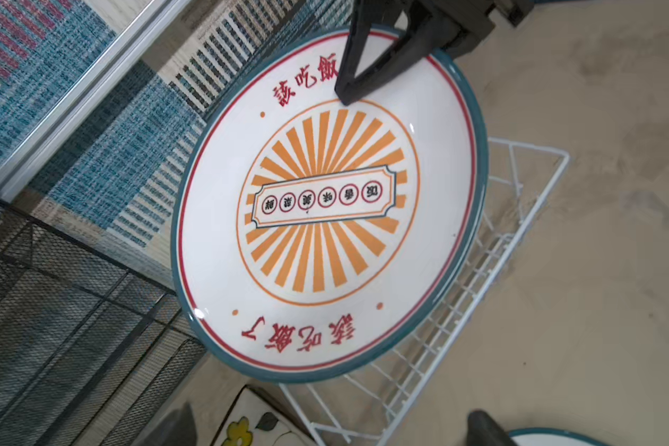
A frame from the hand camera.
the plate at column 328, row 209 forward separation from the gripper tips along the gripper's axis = 0.13 m
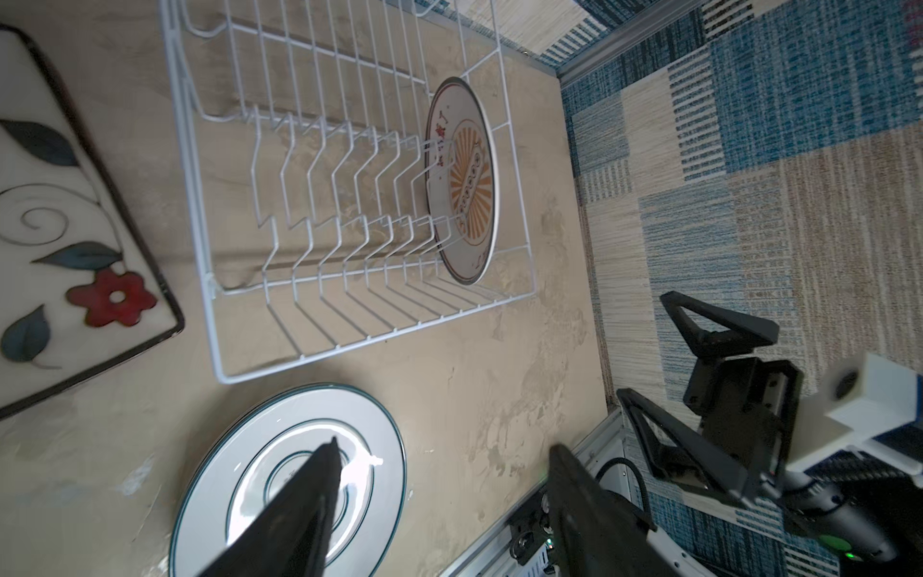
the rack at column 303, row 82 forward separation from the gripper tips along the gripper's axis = 0.34 m
